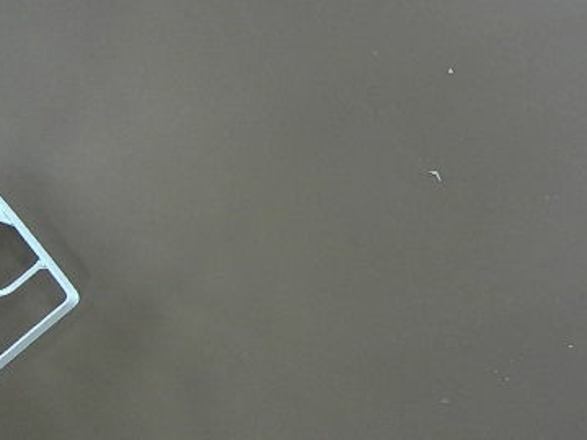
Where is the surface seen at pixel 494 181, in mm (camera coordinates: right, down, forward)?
(114, -22, 424)

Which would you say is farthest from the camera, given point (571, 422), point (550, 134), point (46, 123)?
point (46, 123)

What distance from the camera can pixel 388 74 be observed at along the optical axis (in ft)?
1.444

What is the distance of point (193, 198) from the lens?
17.27 inches

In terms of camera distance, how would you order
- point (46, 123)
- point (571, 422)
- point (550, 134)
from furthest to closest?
1. point (46, 123)
2. point (550, 134)
3. point (571, 422)

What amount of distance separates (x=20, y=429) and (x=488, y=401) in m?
0.250

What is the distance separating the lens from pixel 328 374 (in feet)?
1.361

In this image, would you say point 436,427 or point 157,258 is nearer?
point 436,427

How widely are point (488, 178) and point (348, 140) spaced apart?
0.273 feet

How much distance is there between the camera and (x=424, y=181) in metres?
0.428

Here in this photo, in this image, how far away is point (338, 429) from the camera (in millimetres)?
409

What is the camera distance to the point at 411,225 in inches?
16.69

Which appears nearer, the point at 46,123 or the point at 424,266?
the point at 424,266

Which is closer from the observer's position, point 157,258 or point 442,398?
point 442,398

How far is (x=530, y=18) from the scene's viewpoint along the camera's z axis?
438mm

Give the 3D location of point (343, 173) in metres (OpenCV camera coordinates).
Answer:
(0.028, -0.027, 0.433)

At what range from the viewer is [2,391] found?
430 mm

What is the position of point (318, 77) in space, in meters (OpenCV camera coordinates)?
(0.015, -0.084, 0.444)

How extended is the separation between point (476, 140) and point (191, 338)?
19.4cm

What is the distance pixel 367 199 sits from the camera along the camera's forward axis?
16.88 inches

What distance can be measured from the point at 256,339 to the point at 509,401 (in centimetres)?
14.0

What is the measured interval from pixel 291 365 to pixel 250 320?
3.3cm

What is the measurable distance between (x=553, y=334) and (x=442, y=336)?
0.060m
